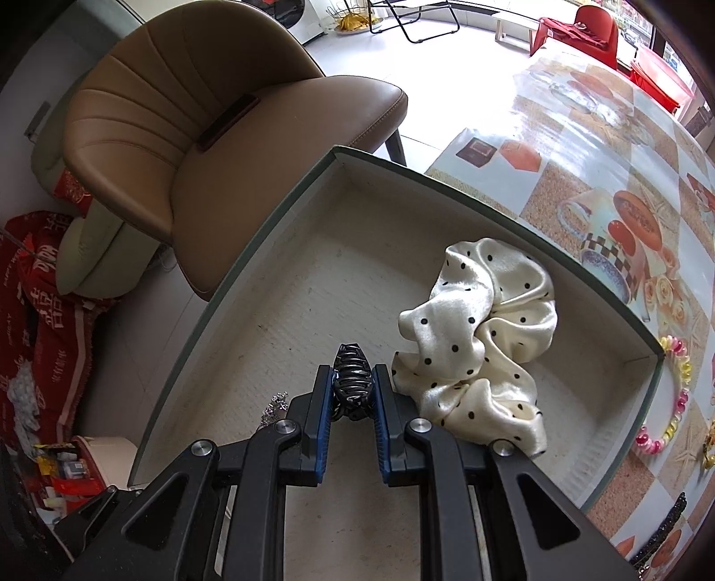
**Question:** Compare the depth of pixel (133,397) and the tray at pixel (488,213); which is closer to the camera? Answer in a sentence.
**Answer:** The tray at pixel (488,213) is nearer the lens.

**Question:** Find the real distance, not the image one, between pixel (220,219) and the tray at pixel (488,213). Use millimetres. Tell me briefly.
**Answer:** Looks like 385 mm.

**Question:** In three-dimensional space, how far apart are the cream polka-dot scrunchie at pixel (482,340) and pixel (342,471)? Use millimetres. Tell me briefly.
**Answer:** approx 95 mm

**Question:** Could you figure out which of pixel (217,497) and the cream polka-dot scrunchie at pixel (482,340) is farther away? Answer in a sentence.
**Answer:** My answer is the cream polka-dot scrunchie at pixel (482,340).

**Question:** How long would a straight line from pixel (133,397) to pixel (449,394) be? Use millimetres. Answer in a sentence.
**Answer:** It comes to 1476 mm.

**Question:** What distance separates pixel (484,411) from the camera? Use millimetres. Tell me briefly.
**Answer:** About 74 mm.

